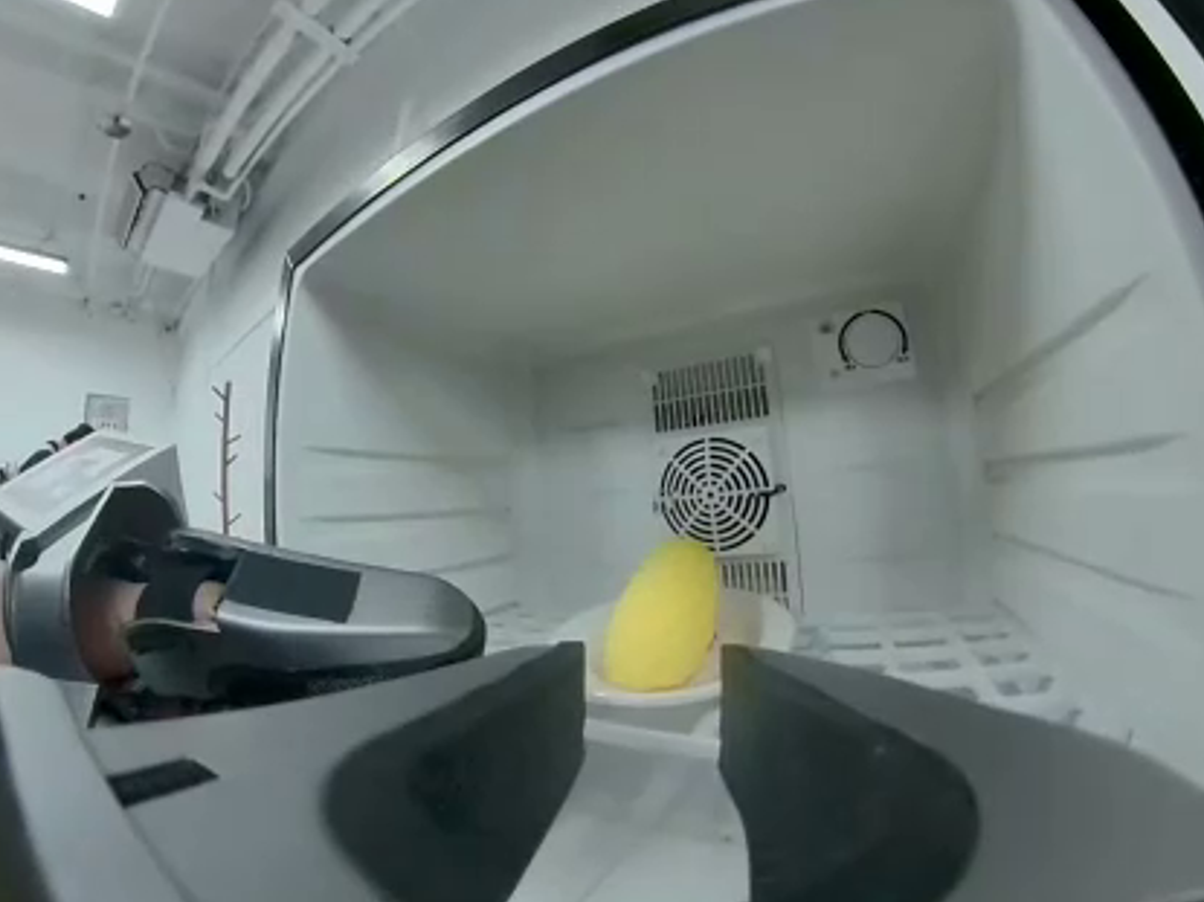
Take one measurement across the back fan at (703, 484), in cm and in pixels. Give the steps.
Physical span ≈ 8.0 cm
Edges: (664, 465), (768, 517)
Apparent span = √((768 - 664)² + (517 - 465)²) = 116 px
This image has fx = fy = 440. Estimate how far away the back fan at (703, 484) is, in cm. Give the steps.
Distance = focal length · physical span / apparent span = 440 · 8.0 / 116 = 30.3 cm
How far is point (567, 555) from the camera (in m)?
0.337
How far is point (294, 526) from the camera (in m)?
0.185
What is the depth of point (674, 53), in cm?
11.0
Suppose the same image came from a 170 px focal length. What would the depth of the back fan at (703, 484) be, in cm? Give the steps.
Distance = focal length · physical span / apparent span = 170 · 8.0 / 116 = 11.7 cm
